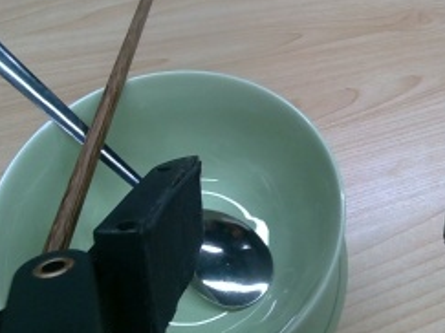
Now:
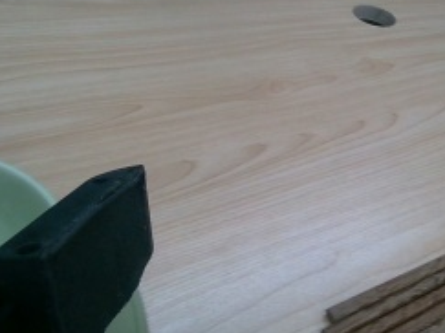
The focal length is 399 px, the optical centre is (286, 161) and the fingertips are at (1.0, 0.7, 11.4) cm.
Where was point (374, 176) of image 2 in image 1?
out of view
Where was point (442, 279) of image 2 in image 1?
out of view
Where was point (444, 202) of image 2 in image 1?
out of view
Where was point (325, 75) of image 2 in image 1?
out of view
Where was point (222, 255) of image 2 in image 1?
[394, 176]
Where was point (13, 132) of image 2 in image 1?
[199, 57]
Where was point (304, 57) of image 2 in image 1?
out of view
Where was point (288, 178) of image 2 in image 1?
out of view
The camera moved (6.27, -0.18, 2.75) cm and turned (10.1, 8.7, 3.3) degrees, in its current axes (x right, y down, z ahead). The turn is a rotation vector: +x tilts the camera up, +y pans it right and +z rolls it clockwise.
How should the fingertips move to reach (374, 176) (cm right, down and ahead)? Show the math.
Same point in image 1: out of view, so can't triangulate
Depth by eye ≈ 26.8 cm
Right of the camera = (x − centre x) × depth / focal length = (374 − 286) × 26.8 / 399 = 5.9 cm
Down from the camera = (y − centre y) × depth / focal length = (176 − 161) × 26.8 / 399 = 1.0 cm
Offset = (right, down, depth) − fingertips = (5.9, 1.0, 26.8) − (1.0, 0.7, 11.4) = (4.9, 0.3, 15.4) cm
If I closed now, would that point be between the fingertips? no
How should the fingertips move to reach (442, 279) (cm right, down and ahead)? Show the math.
Same point in image 1: out of view, so can't triangulate
Depth by eye ≈ 21.5 cm
Right of the camera = (x − centre x) × depth / focal length = (442 − 286) × 21.5 / 399 = 8.4 cm
Down from the camera = (y − centre y) × depth / focal length = (279 − 161) × 21.5 / 399 = 6.4 cm
Offset = (right, down, depth) − fingertips = (8.4, 6.4, 21.5) − (1.0, 0.7, 11.4) = (7.4, 5.7, 10.1) cm
If I closed now, would that point be between the fingertips? no
